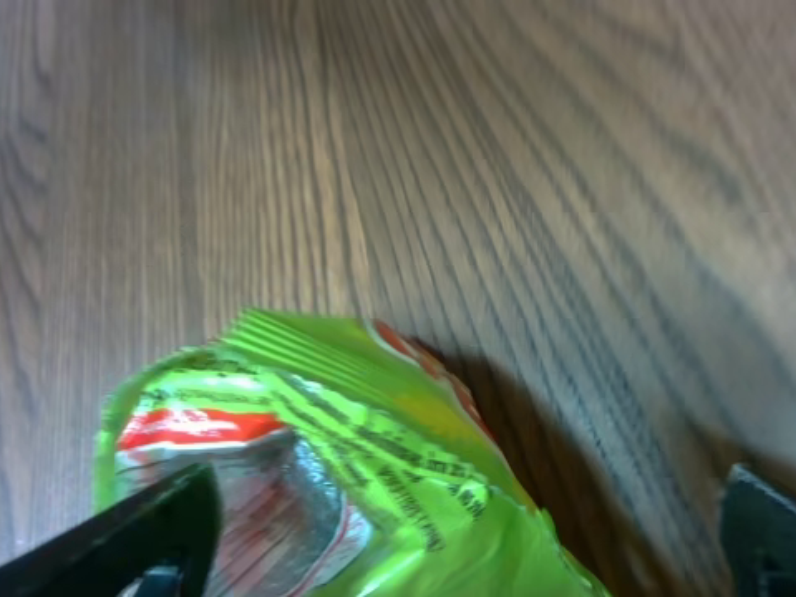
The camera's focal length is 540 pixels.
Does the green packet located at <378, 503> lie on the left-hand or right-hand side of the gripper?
left
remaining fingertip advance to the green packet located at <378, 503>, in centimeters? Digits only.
0.7
